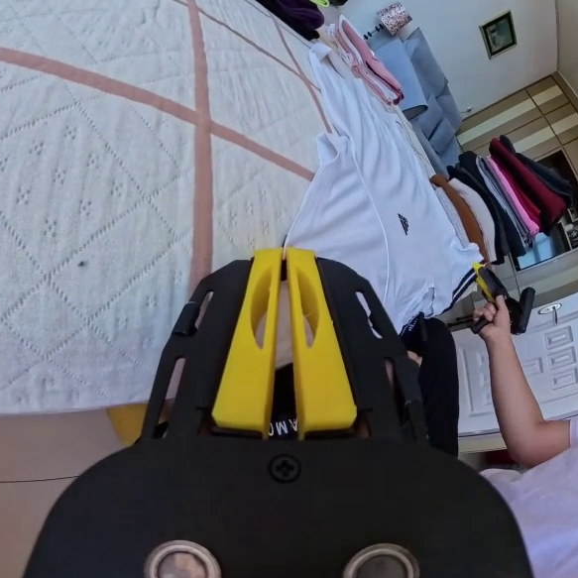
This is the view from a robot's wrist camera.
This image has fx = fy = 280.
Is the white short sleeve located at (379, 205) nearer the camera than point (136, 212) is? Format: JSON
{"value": false}

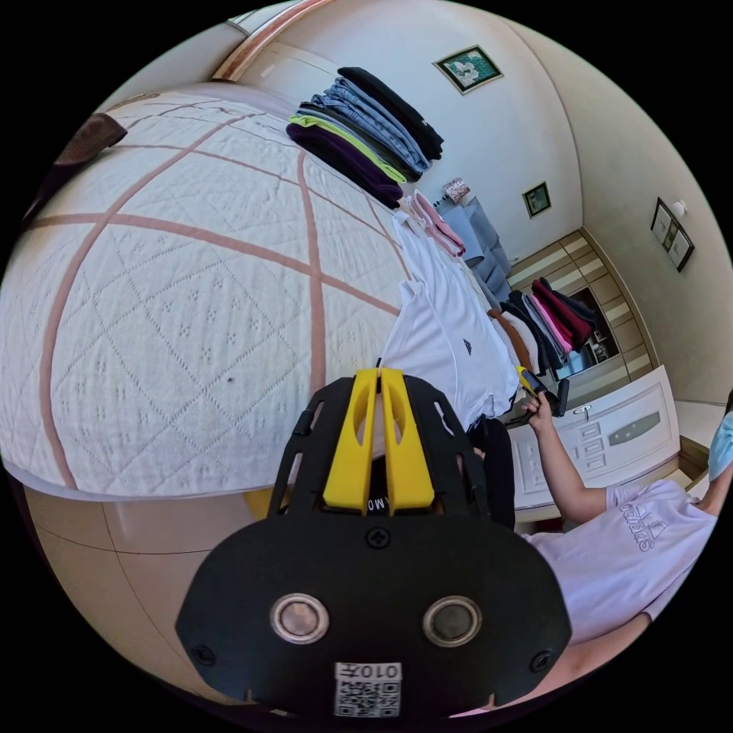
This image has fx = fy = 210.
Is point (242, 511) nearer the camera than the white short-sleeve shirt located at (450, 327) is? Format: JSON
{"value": false}

